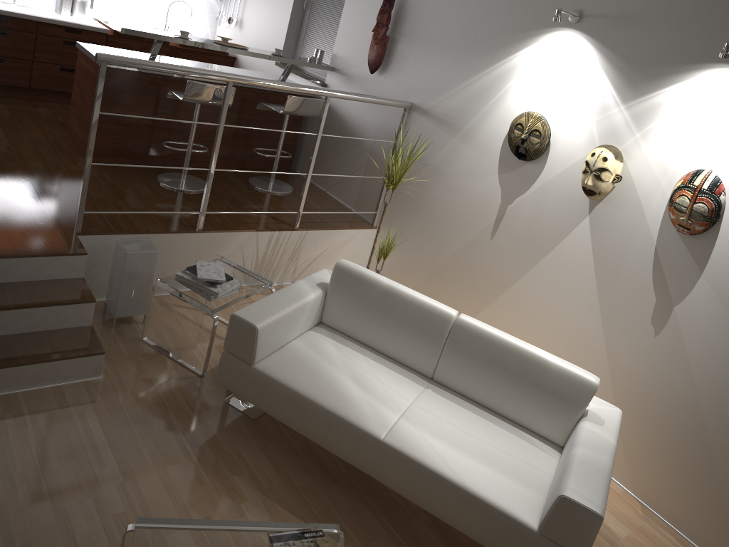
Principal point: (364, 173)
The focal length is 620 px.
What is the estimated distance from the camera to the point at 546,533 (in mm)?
2374

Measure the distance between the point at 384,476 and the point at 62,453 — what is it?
1.37 meters

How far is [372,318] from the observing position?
3.33m

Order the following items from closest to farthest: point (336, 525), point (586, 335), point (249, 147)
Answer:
1. point (336, 525)
2. point (586, 335)
3. point (249, 147)

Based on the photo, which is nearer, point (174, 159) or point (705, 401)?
point (705, 401)

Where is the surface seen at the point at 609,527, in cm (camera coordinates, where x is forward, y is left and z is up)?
(308, -121, -175)

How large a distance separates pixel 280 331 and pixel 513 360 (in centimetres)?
115

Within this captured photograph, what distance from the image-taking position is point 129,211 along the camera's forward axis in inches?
161

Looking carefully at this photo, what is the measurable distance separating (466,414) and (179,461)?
133 centimetres

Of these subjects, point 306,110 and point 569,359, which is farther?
point 306,110

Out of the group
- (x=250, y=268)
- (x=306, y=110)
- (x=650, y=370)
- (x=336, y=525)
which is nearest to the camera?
(x=336, y=525)

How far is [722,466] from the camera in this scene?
9.94 ft

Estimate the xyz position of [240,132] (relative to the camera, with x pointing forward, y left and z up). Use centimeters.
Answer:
(547, 108, 36)

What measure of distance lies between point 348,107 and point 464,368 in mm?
2837

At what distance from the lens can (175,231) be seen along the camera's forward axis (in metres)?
3.97

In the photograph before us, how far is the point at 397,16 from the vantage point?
497cm

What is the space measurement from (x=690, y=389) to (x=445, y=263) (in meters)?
1.75

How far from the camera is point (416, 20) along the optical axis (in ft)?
15.7

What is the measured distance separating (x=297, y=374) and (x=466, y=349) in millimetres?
852

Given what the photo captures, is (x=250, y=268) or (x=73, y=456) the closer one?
(x=73, y=456)

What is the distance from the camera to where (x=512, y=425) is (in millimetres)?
2993

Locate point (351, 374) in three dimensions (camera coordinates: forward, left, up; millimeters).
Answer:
(3033, 64, -979)

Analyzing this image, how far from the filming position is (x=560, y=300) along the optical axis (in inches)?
147
